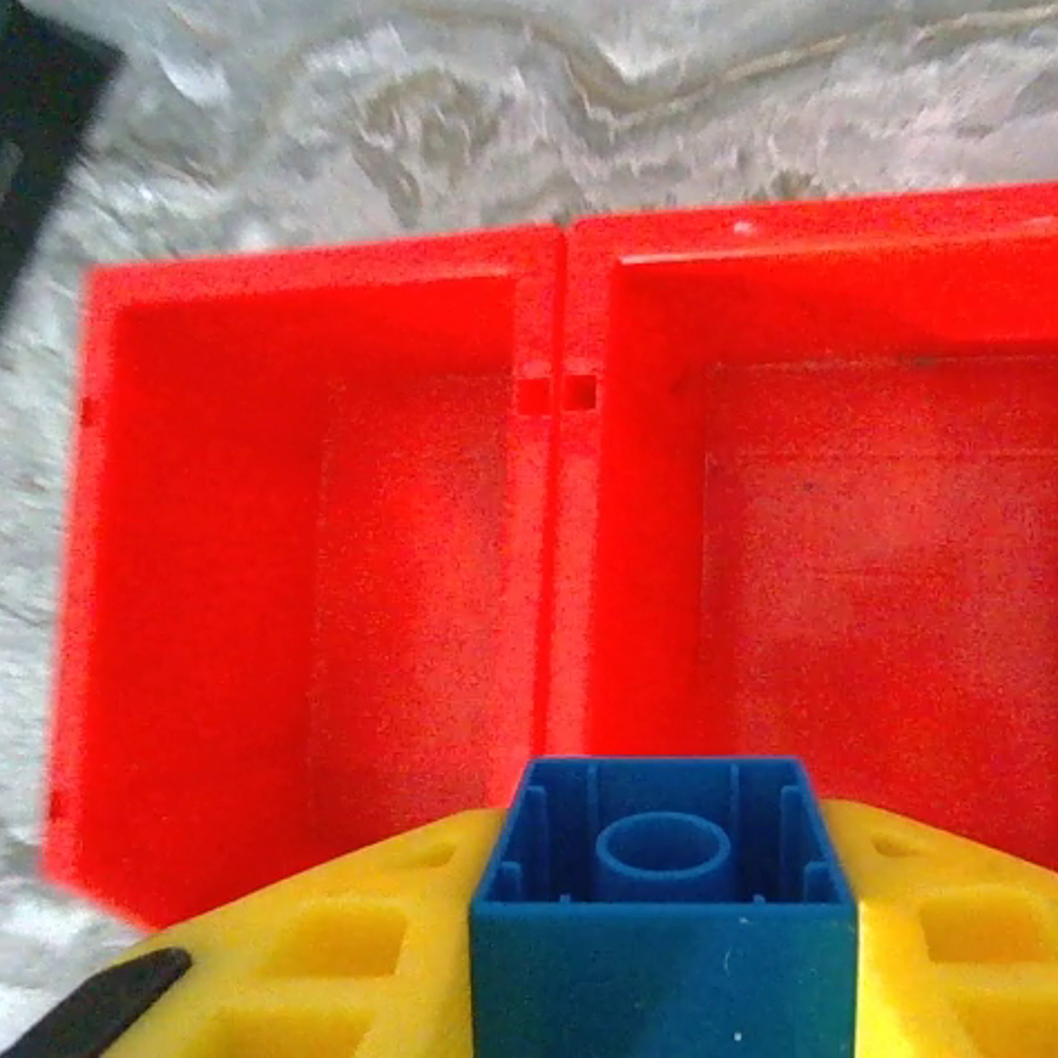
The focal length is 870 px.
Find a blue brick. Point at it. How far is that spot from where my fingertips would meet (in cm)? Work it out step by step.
Where the fingertips would meet: pixel (662, 853), depth ≈ 9.3 cm
Blue brick: pixel (666, 914), depth ≈ 6.5 cm
Forward = object depth - fingertip depth = 6.5 - 9.3 = -2.8 cm
Right of the fingertips ≈ 0.0 cm
Down from the fingertips ≈ -0.6 cm
Straight-line distance = √(forward² + right² + down²) = √((-2.8)² + 0.0² + (-0.6)²) = 2.9 cm
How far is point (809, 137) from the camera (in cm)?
23.7
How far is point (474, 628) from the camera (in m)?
0.250
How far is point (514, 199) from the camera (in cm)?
26.1
